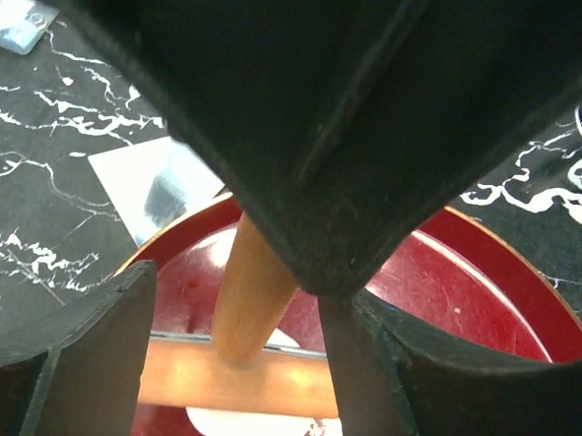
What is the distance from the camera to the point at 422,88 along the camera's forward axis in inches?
2.37

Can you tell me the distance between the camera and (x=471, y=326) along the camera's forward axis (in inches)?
10.54

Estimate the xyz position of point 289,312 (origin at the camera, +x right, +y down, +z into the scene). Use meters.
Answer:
(-0.002, 0.056, 0.253)

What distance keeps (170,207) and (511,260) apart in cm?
20.7

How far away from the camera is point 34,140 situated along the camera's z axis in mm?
264

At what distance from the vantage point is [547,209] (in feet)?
1.014

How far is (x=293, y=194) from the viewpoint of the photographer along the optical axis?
77 millimetres

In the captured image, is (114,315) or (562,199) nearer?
(114,315)

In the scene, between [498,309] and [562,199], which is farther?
[562,199]

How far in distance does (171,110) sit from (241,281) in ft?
0.245

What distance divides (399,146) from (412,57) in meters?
0.015

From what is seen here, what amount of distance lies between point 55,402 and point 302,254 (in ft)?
0.172

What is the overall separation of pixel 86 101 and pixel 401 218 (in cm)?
27.0

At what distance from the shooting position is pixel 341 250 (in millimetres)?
87

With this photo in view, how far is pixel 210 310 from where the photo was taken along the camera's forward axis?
245 mm

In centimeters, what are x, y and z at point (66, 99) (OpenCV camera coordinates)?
(-15.5, -8.2, 27.7)

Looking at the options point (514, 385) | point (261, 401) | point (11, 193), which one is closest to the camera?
point (514, 385)

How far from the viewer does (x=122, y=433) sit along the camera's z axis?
10.8 centimetres

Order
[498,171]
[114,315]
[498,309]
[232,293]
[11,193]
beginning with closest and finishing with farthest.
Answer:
[114,315], [232,293], [11,193], [498,309], [498,171]

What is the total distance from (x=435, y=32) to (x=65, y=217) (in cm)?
25.3

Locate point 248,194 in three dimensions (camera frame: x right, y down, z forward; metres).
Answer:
(-0.008, -0.004, 0.075)

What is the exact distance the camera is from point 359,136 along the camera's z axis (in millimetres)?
67
